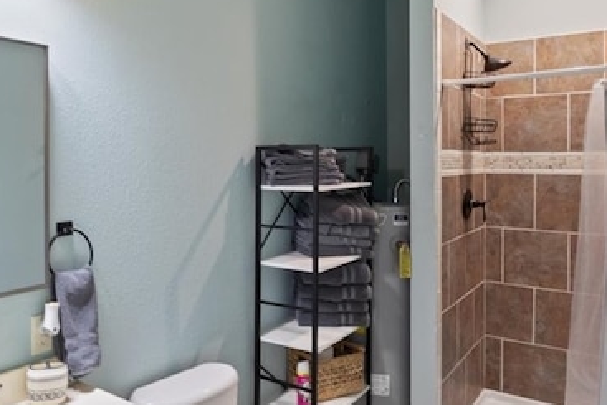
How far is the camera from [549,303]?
11.2 feet

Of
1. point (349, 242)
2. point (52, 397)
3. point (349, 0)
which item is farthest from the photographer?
point (349, 0)

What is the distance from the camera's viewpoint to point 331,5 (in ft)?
9.71

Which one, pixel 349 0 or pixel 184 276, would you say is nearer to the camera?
pixel 184 276

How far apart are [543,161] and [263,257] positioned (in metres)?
1.83

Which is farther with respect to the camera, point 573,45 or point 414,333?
point 573,45

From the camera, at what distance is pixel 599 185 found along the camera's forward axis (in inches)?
95.5

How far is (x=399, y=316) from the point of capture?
2751 millimetres

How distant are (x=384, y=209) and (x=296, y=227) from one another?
513mm

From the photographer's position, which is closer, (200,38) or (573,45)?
(200,38)

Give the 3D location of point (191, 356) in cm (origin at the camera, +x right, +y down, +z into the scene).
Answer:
(-42, 57, 204)

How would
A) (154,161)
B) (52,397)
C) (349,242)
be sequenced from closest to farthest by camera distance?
(52,397), (154,161), (349,242)

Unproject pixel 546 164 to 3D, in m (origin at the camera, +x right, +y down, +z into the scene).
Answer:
(1.34, -0.22, 3.35)

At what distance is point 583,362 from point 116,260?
1.96 m

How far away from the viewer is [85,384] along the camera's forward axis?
157cm

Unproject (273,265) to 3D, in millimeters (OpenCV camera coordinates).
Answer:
(-132, 260, 2323)

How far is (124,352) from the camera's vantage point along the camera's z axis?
175 centimetres

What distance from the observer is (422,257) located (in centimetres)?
266

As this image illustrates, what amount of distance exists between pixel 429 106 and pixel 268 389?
147 centimetres

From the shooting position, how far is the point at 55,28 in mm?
1458

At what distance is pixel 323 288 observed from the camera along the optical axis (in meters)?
2.44

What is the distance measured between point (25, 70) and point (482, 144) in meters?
2.58

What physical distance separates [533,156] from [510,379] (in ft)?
4.33
